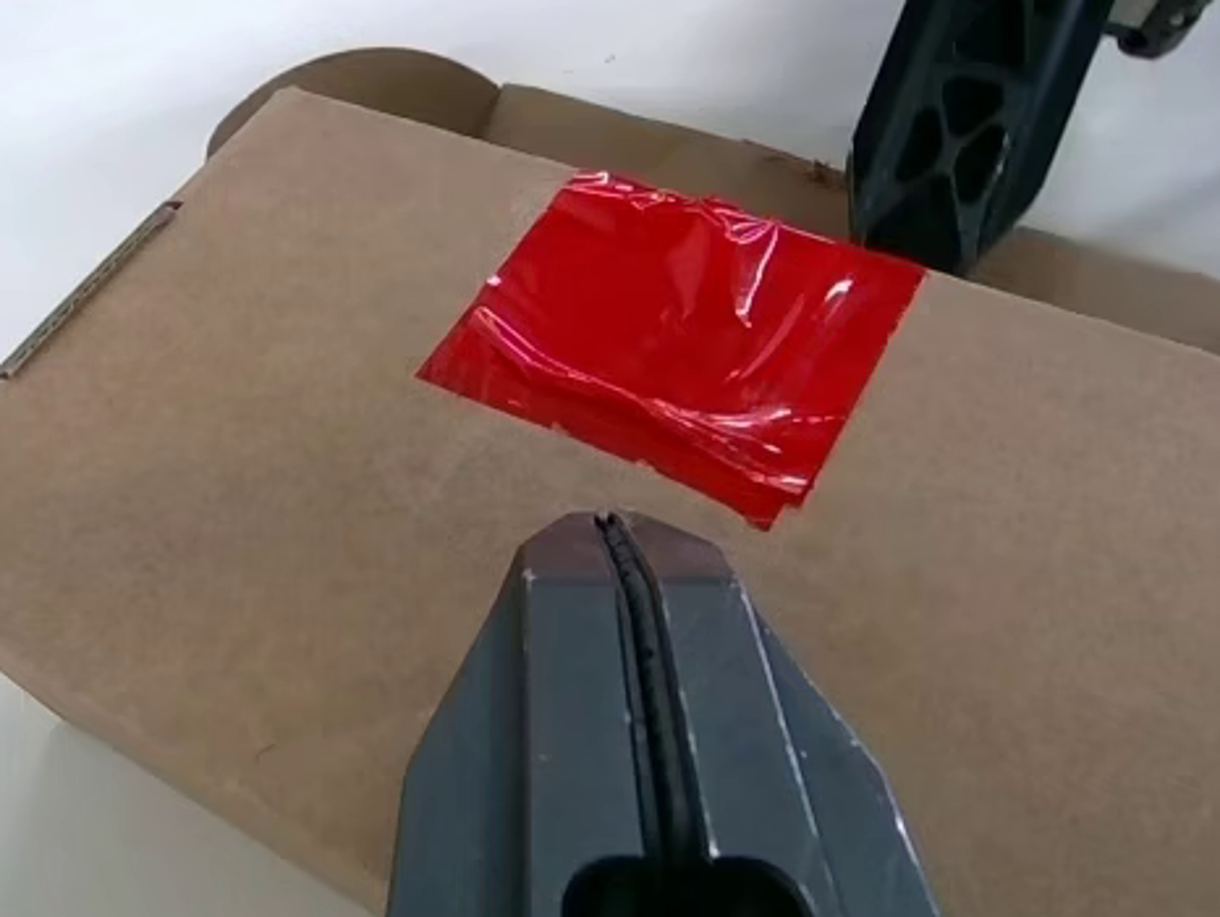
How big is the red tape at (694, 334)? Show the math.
Physical size ≈ 4.6 cm
Opposite edges: (512, 254), (855, 405)
Apparent size = sqrt((855 - 512)^2 + (405 - 254)^2) = 375 px
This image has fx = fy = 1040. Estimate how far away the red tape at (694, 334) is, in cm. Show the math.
Depth = focal length * physical size / apparent size = 1040 * 4.6 / 375 = 12.8 cm
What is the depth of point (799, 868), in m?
0.057
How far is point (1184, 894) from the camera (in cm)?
8.2
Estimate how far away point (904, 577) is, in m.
0.101
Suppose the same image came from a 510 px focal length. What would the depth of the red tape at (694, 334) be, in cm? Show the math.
Depth = focal length * physical size / apparent size = 510 * 4.6 / 375 = 6.3 cm
